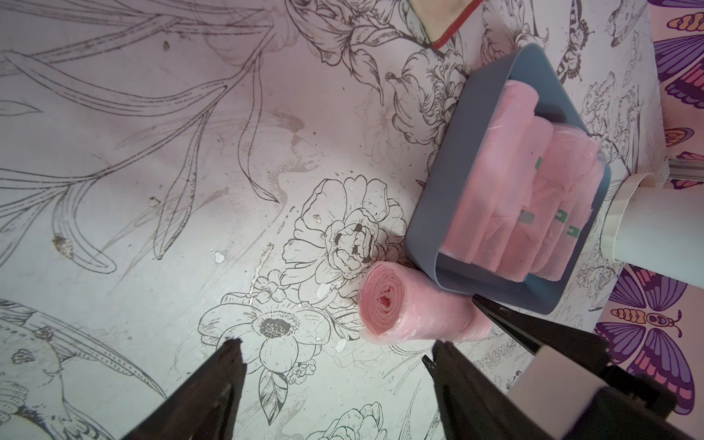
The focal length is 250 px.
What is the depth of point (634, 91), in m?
0.378
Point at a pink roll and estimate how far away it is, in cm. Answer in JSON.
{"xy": [407, 309], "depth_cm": 17.0}
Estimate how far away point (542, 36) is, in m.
0.247
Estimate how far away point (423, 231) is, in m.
0.201
